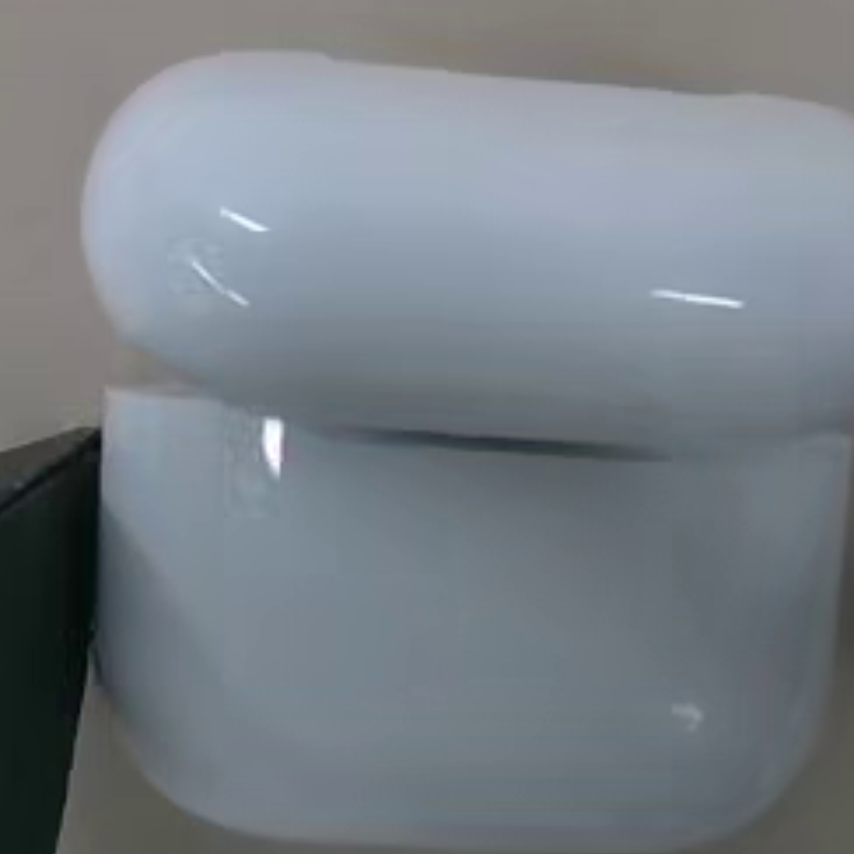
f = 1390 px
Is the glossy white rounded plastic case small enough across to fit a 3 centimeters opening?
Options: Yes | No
No
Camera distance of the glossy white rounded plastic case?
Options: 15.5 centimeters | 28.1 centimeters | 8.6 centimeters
8.6 centimeters
